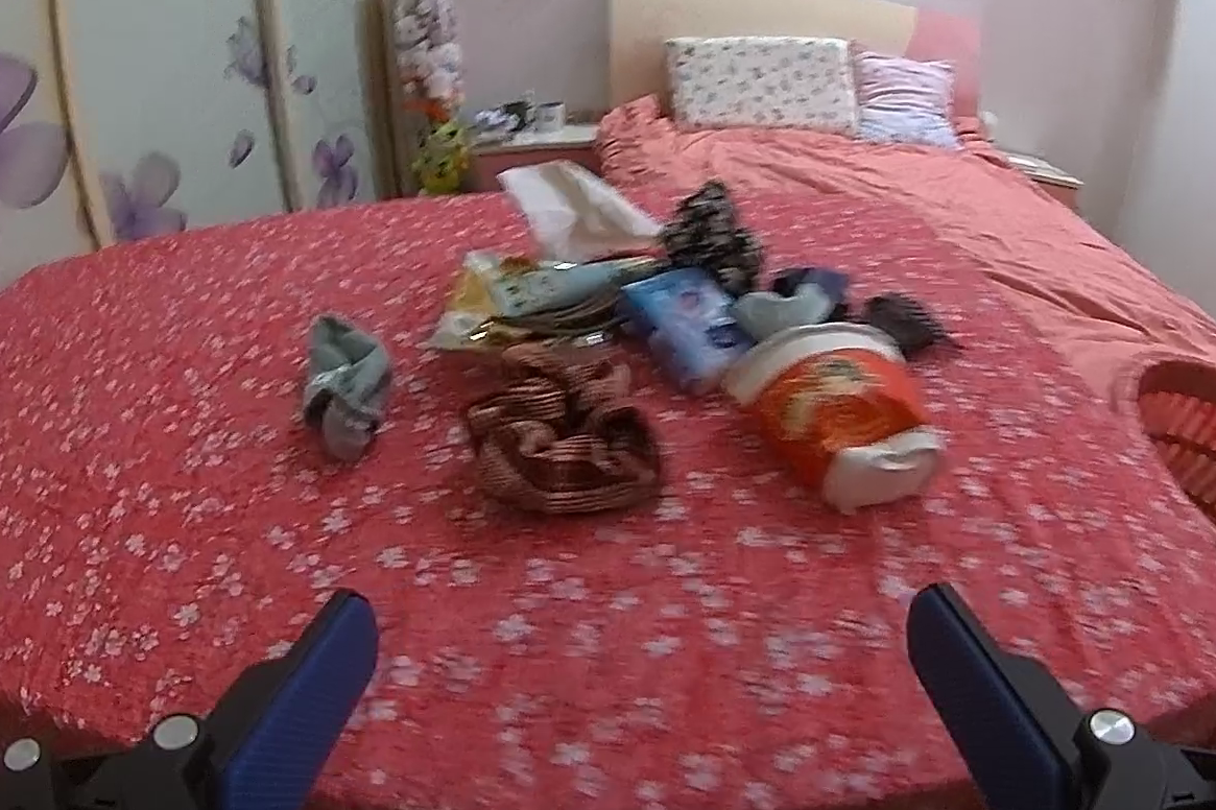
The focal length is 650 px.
Poking the blue packet near (687,319) so it drifts away from the yellow wrapper: right or left side, as the camera sees it?
Left.
An arrow in the image starts at the yellow wrapper and ends at the blue packet near (687,319). Ignoring vertical movement, which way does it point, left or right?
Right.
In a Cartesian frame with y pointing up over the image, would subtracting the y of the yellow wrapper from the y of the brown scrunchie give a positive or negative number?
Negative.
Which side border of the image, right or left, has less space between it and the grey-blue cloth near (348,382)?
Left.
If the two objects switched spots, which would shift right in the camera's view, the tipped orange-and-white noodle cup or the brown scrunchie?
The brown scrunchie.
To move the tipped orange-and-white noodle cup farther from the frame's centre, would a left or right pan of the camera help?
Left.
